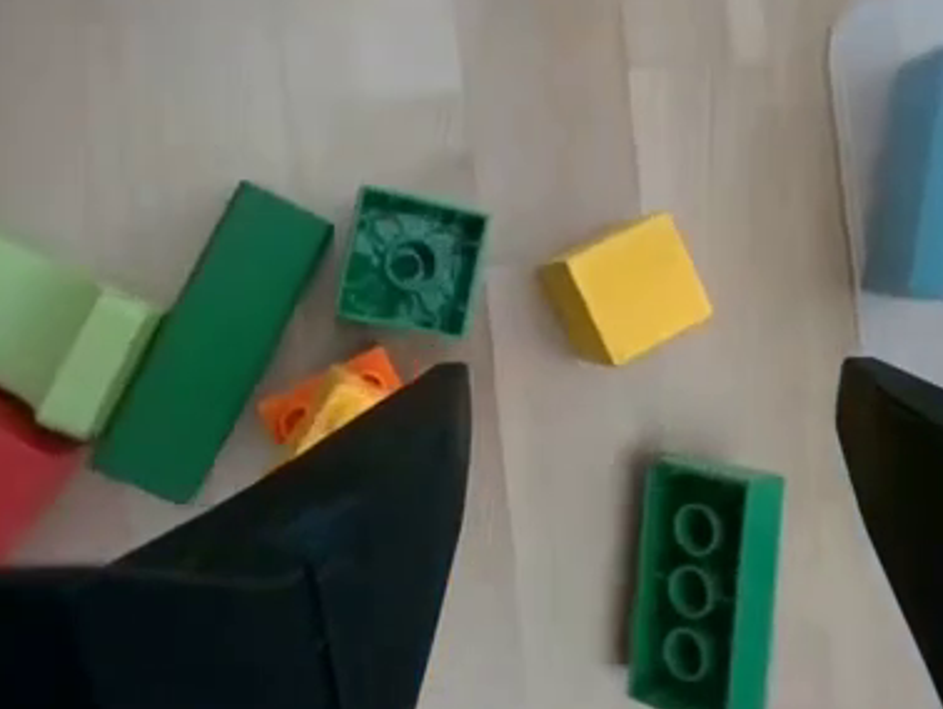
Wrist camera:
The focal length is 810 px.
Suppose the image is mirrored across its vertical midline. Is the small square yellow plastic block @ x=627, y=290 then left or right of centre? Left.
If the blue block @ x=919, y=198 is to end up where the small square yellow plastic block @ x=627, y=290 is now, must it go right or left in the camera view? Left.
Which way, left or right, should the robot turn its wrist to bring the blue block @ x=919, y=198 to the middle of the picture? Right.
